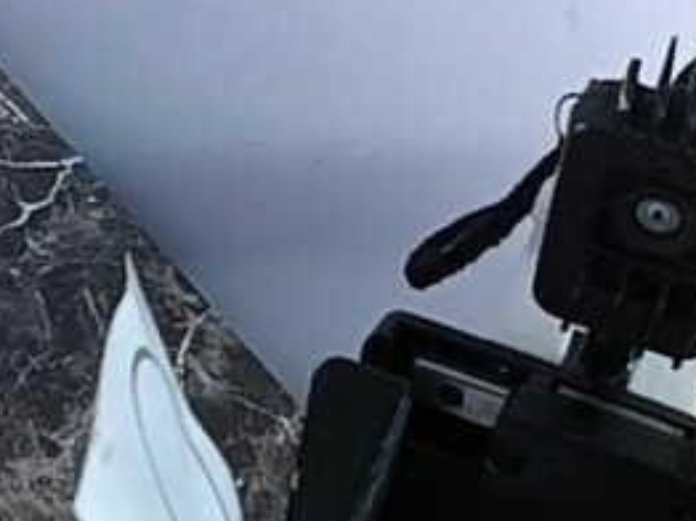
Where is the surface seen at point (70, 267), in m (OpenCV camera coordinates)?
(-0.200, 0.003, 0.639)

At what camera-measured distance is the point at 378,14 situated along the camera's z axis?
2.529 feet

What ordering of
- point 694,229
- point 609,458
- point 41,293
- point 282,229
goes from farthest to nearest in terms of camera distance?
point 282,229 → point 41,293 → point 609,458 → point 694,229

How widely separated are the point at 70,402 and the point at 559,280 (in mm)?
440

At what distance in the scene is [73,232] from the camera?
0.674 metres

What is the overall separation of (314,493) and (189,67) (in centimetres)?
69.5

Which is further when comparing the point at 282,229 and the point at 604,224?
the point at 282,229

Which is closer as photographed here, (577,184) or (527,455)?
(577,184)

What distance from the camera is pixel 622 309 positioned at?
0.165 metres

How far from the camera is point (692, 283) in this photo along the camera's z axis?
0.153 metres

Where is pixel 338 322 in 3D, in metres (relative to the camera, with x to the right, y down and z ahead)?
(-0.009, 0.058, 0.843)

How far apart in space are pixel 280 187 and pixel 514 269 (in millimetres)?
221

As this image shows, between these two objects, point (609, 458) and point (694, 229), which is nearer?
point (694, 229)

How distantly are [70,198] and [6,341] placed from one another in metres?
0.203

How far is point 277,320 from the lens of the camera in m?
0.856

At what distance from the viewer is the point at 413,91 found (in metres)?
0.781

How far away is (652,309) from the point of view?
0.530 feet

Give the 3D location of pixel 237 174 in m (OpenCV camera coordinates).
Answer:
(-0.100, -0.079, 0.827)

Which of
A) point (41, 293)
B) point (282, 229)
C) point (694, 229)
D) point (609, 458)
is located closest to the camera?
point (694, 229)

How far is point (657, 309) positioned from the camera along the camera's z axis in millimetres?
161

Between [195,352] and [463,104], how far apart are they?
0.308 meters

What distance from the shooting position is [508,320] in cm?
79.5

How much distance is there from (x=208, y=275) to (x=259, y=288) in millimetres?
50
